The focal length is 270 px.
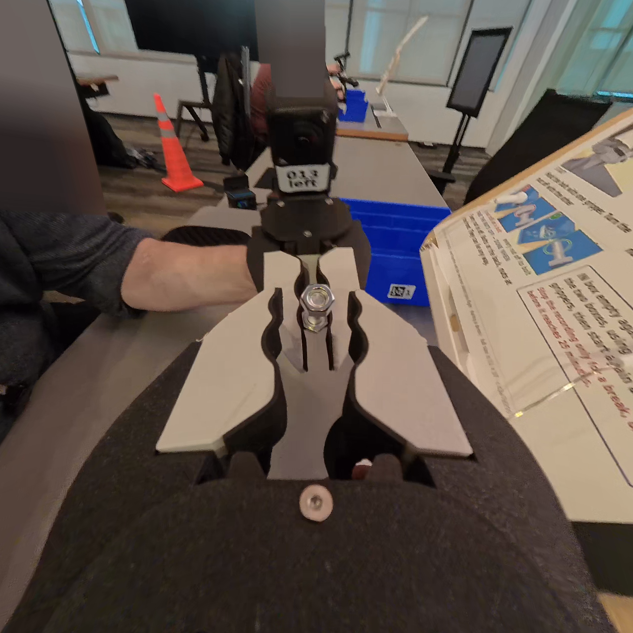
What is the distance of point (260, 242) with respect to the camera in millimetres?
208

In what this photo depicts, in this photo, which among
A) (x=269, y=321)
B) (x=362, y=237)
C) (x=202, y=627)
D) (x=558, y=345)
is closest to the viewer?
(x=202, y=627)

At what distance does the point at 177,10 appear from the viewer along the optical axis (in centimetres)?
263.6

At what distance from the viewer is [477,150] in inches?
173.04

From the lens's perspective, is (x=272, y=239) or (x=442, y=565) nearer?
(x=442, y=565)

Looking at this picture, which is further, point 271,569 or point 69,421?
point 69,421

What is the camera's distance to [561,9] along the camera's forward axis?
316.1 centimetres

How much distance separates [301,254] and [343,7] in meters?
5.19

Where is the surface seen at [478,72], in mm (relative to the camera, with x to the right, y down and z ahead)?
(797, -1207, 1338)

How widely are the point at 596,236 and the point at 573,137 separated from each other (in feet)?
3.54

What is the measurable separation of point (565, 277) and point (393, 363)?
0.567 ft

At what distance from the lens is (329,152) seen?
18.6 cm

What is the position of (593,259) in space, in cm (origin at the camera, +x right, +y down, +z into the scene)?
(17.6, -3.7, 17.5)

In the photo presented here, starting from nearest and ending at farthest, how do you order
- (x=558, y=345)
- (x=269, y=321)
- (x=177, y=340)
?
(x=269, y=321) < (x=558, y=345) < (x=177, y=340)

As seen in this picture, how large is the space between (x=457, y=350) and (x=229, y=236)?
51.6cm

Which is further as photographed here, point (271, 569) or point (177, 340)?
point (177, 340)

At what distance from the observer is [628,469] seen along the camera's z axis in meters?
0.11

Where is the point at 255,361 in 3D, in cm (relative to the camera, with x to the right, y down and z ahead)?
(-1.9, 1.4, 8.4)

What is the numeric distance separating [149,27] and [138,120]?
1.79 metres

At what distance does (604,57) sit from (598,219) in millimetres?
5686

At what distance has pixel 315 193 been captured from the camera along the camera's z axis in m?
0.23

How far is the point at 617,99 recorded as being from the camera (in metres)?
3.55

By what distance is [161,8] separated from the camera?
2638 mm
